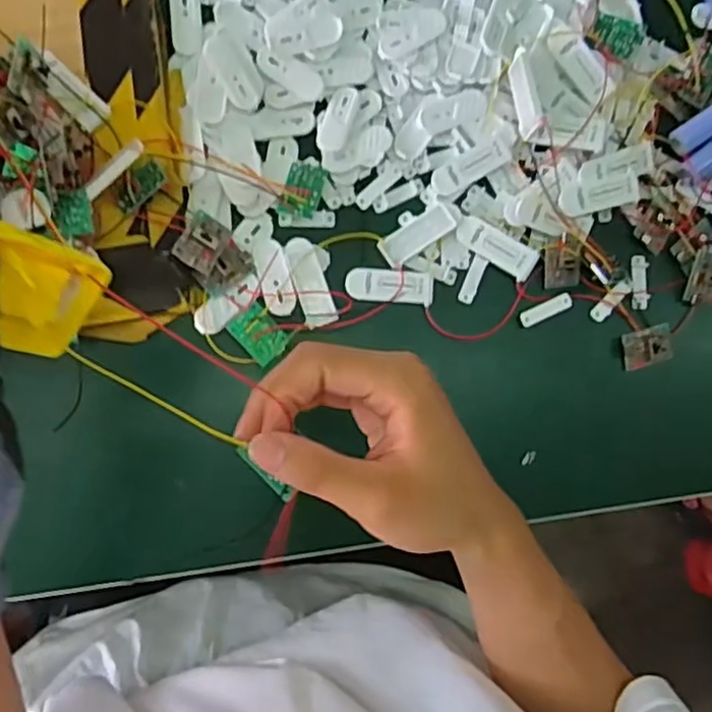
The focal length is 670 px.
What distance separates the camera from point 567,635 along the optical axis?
347mm

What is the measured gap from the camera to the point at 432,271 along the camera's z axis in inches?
17.80

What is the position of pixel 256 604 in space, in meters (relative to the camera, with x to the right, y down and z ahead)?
(-0.077, 0.193, 0.505)

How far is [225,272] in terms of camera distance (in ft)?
1.394

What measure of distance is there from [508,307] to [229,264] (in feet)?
0.611

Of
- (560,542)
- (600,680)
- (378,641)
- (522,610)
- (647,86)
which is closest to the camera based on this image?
(522,610)

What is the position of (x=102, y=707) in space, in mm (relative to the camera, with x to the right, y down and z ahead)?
(-158, 219, 400)

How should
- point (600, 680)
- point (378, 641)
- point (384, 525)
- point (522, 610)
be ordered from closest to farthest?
1. point (384, 525)
2. point (522, 610)
3. point (600, 680)
4. point (378, 641)

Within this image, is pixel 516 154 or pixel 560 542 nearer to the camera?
pixel 516 154

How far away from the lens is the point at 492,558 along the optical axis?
0.305m

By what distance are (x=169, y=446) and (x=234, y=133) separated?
0.208 m

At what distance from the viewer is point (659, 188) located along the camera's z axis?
47.9 centimetres

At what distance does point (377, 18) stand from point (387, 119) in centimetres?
6.3

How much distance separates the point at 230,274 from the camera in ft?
1.400

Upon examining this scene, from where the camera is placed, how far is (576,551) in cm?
122.2

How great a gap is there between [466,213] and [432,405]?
207 mm

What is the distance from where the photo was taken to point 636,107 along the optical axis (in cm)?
47.1

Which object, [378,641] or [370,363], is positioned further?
[378,641]

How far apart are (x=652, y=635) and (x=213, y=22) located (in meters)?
1.187

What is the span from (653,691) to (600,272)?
256mm

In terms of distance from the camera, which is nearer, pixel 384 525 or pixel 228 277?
pixel 384 525

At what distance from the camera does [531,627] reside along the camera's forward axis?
326 mm

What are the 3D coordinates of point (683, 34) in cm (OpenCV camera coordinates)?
(21.8, -21.4, 46.9)
